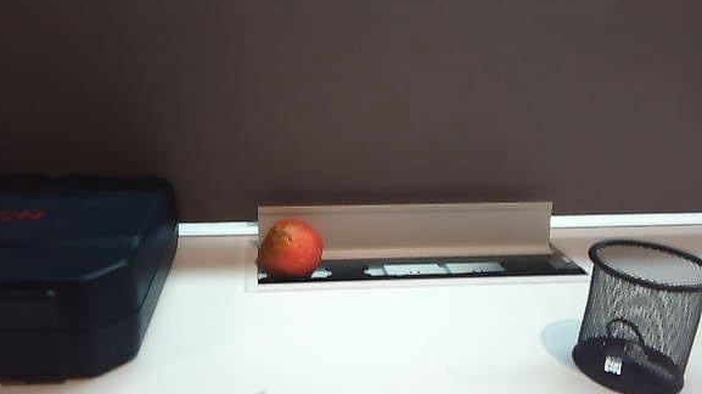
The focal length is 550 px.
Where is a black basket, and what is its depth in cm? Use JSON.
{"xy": [641, 319], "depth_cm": 41.6}
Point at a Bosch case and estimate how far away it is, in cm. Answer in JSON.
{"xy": [46, 269], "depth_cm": 41.9}
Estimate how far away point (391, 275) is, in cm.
62.0
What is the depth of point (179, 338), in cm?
49.3
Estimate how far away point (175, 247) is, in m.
0.660
